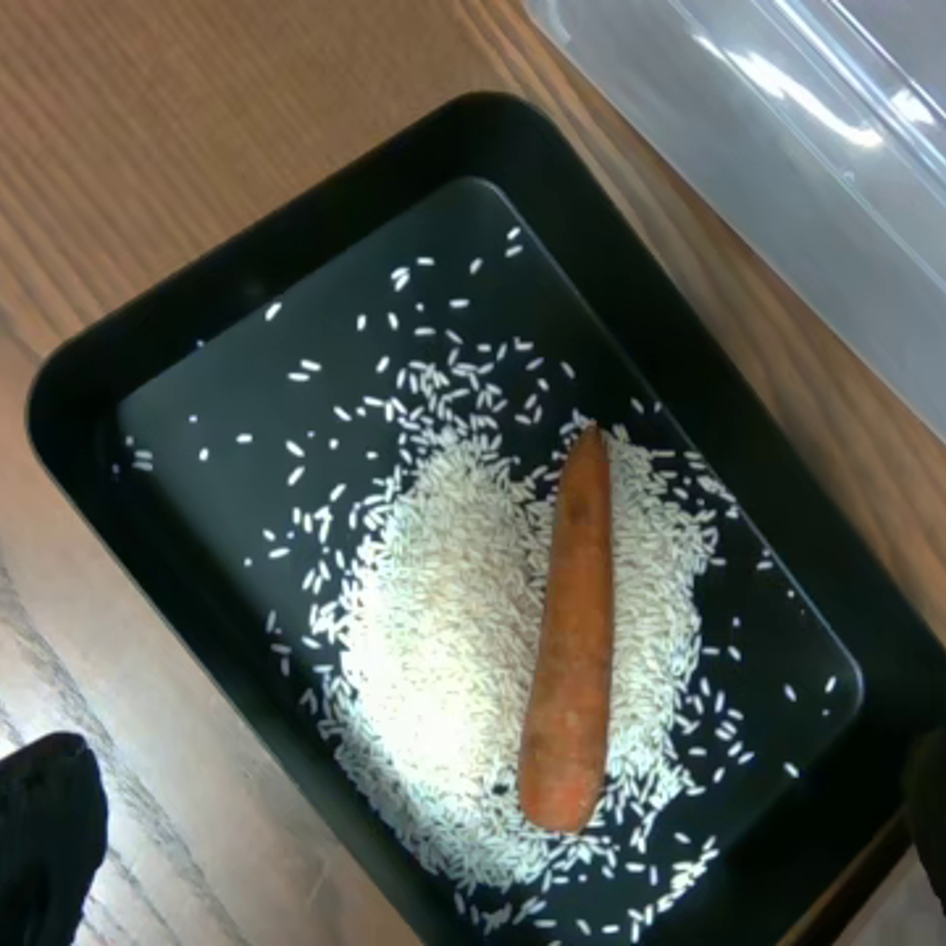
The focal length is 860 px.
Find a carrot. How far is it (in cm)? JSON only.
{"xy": [566, 723], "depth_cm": 26.3}
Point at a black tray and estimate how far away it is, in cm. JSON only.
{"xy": [479, 174], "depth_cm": 30.4}
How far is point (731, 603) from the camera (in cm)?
31.1
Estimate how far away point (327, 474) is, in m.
0.28
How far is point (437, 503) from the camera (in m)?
0.29
